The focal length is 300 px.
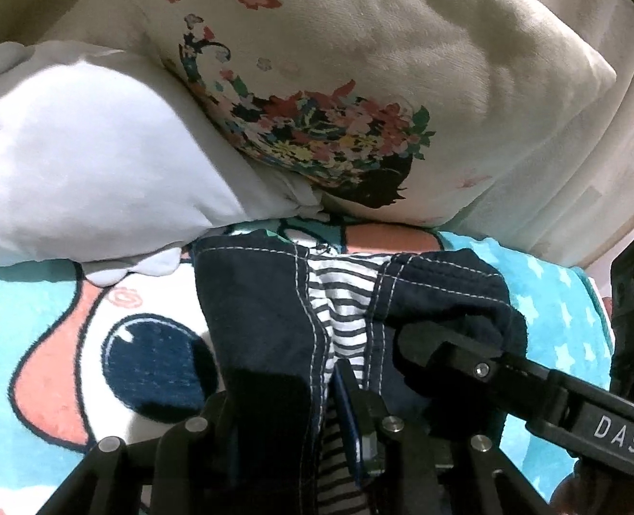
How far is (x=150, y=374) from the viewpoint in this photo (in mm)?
191

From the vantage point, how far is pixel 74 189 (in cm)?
15.1

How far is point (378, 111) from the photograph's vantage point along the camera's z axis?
17.4 cm

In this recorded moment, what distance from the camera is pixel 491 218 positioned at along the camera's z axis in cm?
40.0

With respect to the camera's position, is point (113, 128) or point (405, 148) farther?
point (405, 148)

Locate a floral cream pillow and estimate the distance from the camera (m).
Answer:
[344, 87], 0.160 m

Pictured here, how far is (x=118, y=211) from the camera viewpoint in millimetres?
180

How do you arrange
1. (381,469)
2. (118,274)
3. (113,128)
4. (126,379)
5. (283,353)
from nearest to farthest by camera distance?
(381,469) → (283,353) → (113,128) → (126,379) → (118,274)

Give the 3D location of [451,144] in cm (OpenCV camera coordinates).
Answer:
(10.1, -8.7, 19.6)

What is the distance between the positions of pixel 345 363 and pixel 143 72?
0.752 ft

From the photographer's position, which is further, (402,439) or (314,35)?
(314,35)

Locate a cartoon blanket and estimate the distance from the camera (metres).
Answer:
[71,352], 0.176 metres

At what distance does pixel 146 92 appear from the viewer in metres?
0.159

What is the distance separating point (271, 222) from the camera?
305 mm

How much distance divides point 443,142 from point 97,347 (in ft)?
1.040

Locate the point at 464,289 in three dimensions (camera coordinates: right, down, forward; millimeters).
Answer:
(67, 13, 123)

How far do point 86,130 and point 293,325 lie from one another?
0.619 feet

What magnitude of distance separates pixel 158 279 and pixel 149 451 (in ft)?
0.693

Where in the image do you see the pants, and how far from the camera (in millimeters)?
(258, 314), 95 millimeters

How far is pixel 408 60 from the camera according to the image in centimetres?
14.0

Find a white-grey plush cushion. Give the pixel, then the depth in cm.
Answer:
[71, 159], 14.1 cm
